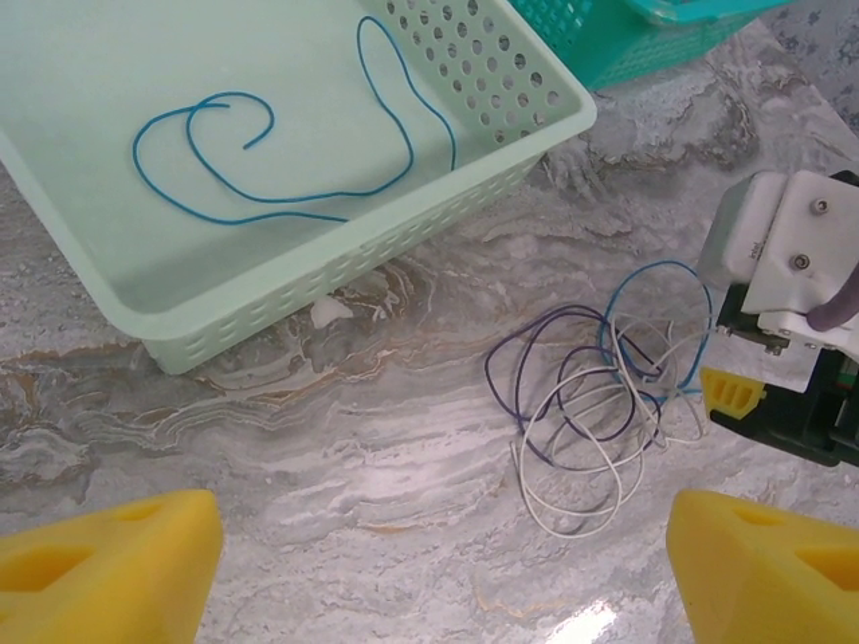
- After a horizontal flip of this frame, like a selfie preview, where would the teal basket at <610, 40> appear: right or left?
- Left
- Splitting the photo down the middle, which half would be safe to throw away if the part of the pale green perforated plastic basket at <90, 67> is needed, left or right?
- Right
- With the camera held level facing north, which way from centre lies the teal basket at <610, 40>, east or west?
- East
